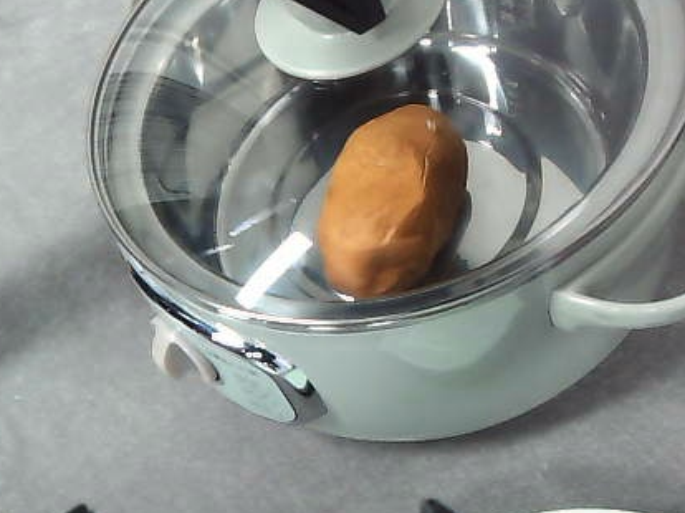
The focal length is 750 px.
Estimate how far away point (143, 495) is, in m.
0.404
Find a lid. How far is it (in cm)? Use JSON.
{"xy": [215, 144], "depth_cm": 40.3}
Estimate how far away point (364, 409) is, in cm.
30.8
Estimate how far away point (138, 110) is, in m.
0.351
